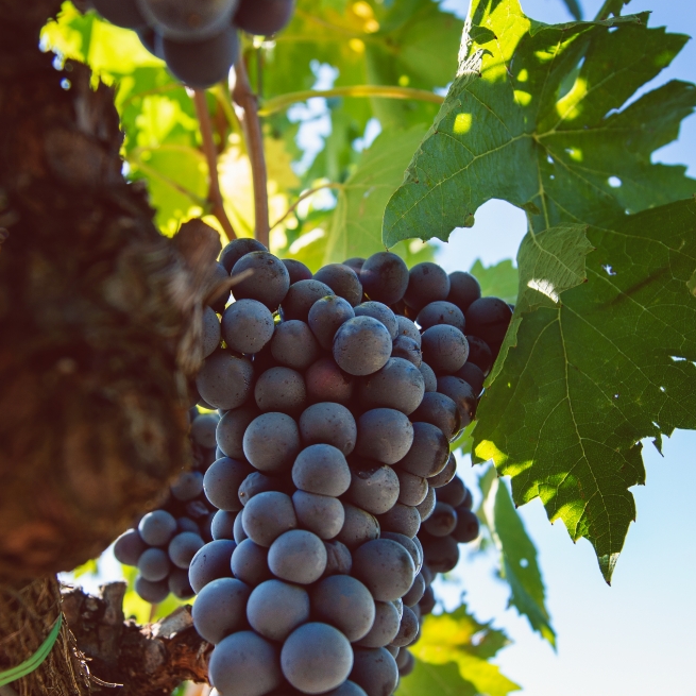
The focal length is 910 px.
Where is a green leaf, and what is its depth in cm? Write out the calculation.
Position in the image: (599, 365)
Opposite edges: (550, 516), (652, 209)
Apparent span = sqrt((652 - 550)^2 + (516 - 209)^2) = 324 px
True span: about 9.2 cm
Depth = focal length * true span / apparent span = 910 * 9.2 / 324 = 25.8 cm
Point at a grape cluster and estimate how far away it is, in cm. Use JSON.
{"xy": [328, 497], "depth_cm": 21.9}
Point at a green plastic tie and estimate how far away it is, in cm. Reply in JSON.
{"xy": [23, 665], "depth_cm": 19.4}
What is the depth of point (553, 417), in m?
0.263
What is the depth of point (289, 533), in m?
0.214
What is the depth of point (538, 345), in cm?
26.6
